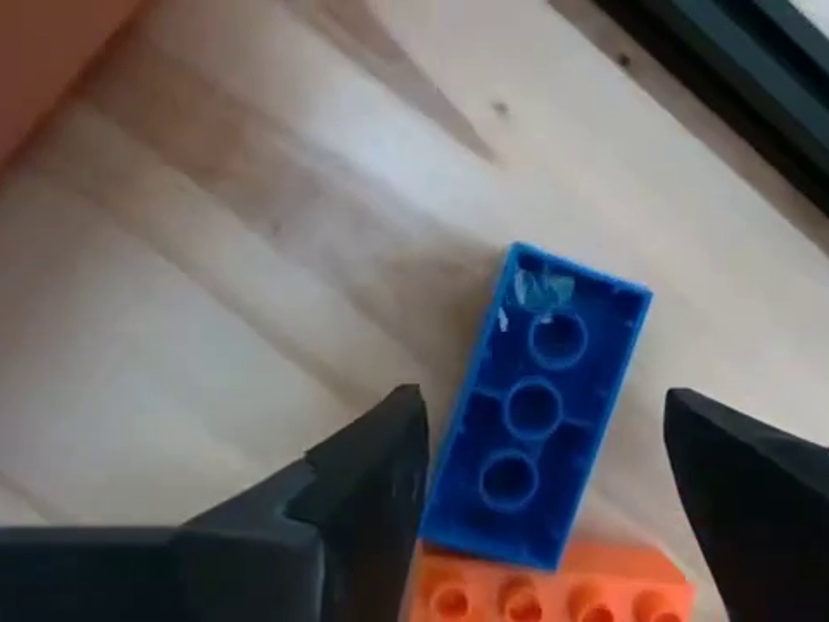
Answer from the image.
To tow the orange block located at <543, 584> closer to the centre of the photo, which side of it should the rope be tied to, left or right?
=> left
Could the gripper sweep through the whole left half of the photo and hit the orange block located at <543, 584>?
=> no
